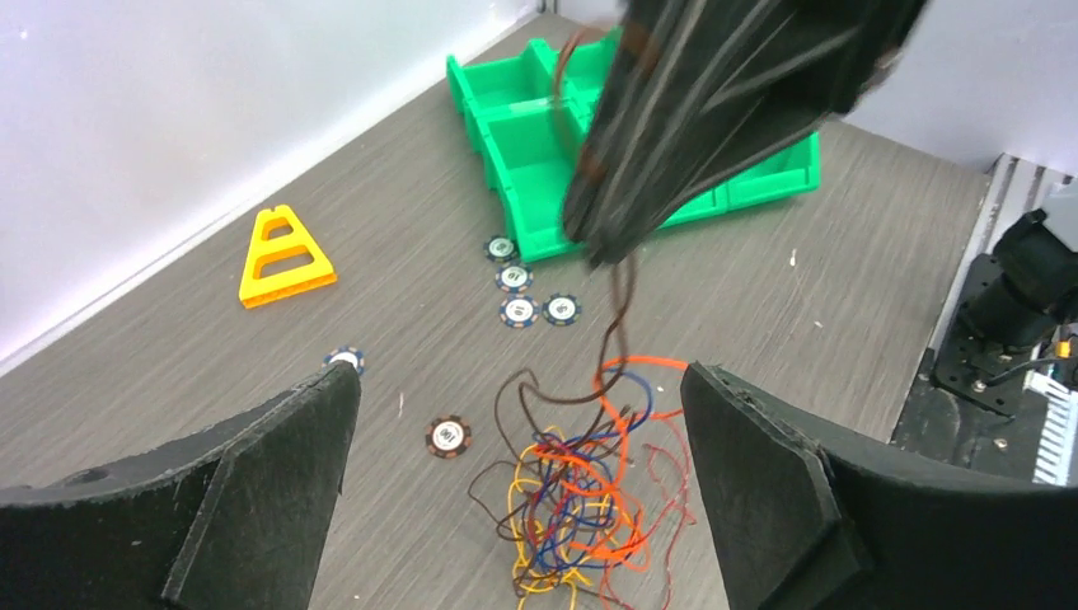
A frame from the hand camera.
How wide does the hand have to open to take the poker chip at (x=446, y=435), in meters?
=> 0.041 m
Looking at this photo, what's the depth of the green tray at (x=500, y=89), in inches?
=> 30.9 in
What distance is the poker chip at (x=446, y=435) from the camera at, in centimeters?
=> 48.8 cm
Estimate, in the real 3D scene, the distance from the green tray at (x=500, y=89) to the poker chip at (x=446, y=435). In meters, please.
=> 0.518 m
